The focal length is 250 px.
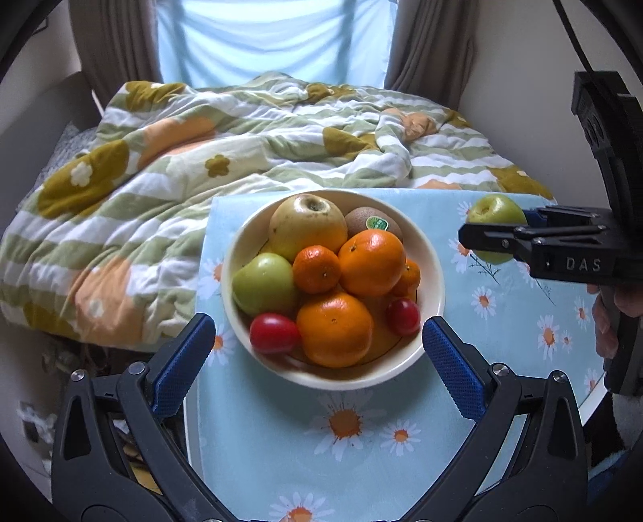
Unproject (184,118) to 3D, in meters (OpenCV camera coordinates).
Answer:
(-0.404, -0.379, 0.588)

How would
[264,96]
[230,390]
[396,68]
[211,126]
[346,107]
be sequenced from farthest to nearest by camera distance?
[396,68], [346,107], [264,96], [211,126], [230,390]

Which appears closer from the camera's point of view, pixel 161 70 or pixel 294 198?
pixel 294 198

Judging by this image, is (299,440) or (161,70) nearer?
(299,440)

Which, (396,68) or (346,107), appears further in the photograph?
(396,68)

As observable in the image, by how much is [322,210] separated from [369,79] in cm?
147.1

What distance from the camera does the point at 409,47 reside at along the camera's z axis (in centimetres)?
96.7

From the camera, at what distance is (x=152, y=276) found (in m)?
0.415

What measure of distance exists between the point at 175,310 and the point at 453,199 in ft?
1.657

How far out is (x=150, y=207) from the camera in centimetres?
51.0

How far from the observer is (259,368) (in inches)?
7.35

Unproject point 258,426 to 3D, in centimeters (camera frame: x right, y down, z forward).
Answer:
(-5.0, 14.6, 15.6)

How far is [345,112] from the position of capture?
850 millimetres

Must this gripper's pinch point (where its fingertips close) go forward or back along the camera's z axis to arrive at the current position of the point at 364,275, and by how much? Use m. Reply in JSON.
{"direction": "forward", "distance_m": 0.047}

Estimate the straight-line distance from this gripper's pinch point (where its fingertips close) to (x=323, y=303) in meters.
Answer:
0.041

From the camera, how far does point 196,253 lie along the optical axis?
0.426 metres

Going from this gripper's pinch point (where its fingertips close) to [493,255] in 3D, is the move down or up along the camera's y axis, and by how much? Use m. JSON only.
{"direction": "up", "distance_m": 0.028}

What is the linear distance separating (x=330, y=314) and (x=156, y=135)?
71.3cm

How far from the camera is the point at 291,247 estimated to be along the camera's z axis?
20.0 cm

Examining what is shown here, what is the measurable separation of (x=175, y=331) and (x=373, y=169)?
1.780 feet

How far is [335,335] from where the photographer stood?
0.514ft

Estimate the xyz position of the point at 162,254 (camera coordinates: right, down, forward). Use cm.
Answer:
(-33.7, 2.0, 45.2)

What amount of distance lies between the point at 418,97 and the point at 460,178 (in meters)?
0.754

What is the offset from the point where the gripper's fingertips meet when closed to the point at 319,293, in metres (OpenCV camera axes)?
(0.000, 0.000, 0.048)

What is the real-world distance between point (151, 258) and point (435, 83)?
62.87 inches

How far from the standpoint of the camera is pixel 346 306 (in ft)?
0.552

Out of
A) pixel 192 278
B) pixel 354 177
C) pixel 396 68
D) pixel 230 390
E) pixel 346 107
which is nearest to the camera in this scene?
pixel 230 390
